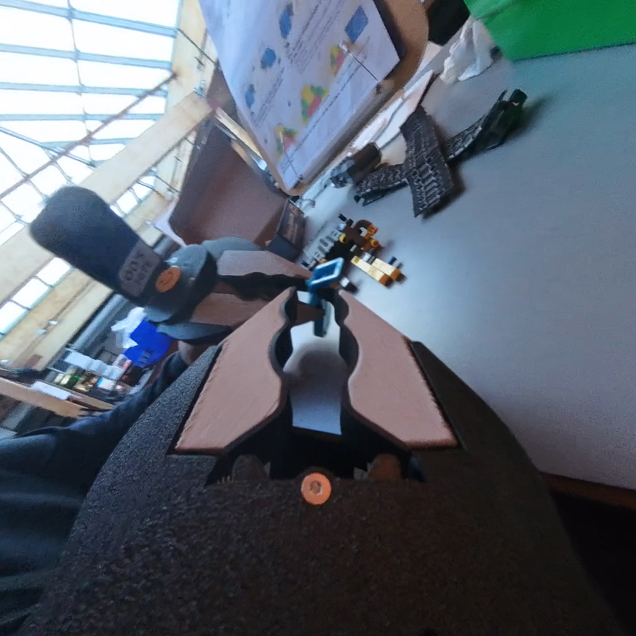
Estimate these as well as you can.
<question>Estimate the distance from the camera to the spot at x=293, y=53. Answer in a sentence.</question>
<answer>That's 17.0 in.</answer>
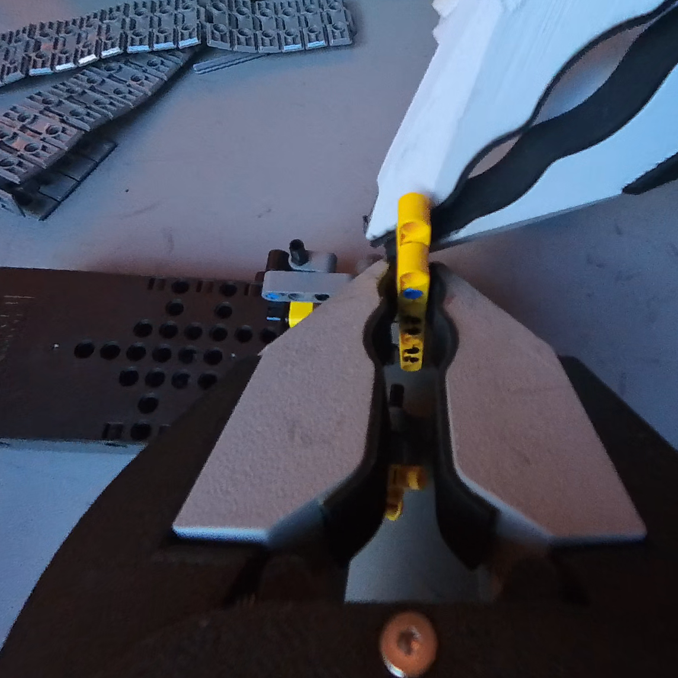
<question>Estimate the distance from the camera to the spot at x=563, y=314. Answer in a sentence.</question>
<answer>That's 6.9 in.</answer>
